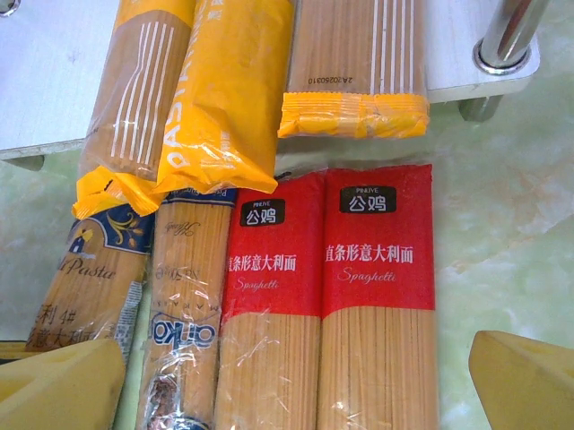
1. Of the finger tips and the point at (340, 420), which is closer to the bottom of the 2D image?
The point at (340, 420)
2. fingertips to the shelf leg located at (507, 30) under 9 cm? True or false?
False
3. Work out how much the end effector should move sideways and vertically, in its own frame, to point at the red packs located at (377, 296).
Right: 5.6 cm, down: 7.3 cm
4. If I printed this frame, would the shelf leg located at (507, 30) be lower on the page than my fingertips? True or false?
False
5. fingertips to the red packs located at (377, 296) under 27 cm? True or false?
True
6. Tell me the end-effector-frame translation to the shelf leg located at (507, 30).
Right: 11.5 cm, up: 8.5 cm, forward: 14.1 cm
